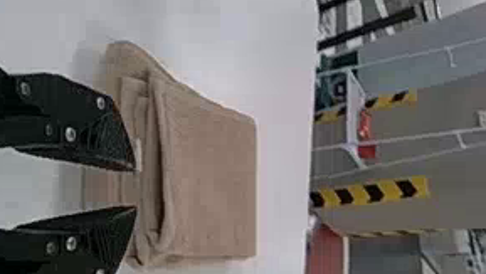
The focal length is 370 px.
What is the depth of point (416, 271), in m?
5.605
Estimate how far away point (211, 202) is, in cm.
37.3
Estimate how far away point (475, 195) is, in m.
2.052
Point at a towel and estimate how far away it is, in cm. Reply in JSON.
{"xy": [190, 189], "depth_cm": 34.9}
